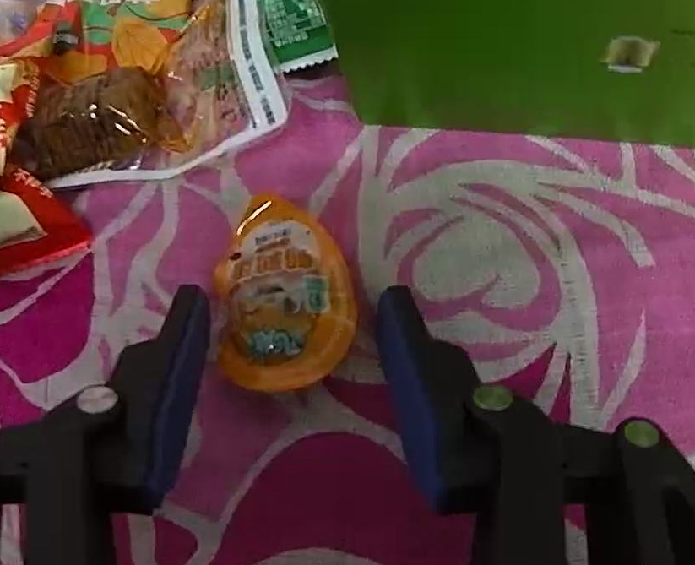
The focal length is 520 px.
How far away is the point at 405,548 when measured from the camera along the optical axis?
0.342ft

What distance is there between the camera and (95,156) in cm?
14.1

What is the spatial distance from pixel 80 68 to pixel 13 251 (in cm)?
8.0

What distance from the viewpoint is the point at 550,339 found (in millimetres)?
118

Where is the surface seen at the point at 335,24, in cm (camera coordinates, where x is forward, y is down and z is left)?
(10.9, -5.9, 0.2)

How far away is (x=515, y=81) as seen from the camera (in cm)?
11.7

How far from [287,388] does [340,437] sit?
0.056 ft

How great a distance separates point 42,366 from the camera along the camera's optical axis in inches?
5.19

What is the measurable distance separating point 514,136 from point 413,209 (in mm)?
38

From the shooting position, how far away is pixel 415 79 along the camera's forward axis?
124 millimetres

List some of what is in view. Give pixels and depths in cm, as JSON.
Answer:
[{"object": "orange jelly cup", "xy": [284, 320], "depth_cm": 11.4}, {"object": "green box", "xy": [635, 60], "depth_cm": 9.9}]

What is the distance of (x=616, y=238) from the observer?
0.123 m

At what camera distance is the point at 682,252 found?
0.386 ft

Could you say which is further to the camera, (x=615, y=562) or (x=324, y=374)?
(x=324, y=374)

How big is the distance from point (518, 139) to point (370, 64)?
1.91 inches

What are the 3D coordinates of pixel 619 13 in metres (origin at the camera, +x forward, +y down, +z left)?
(0.086, -0.051, -0.058)

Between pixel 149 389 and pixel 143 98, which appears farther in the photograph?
pixel 143 98

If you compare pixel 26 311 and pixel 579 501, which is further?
pixel 26 311
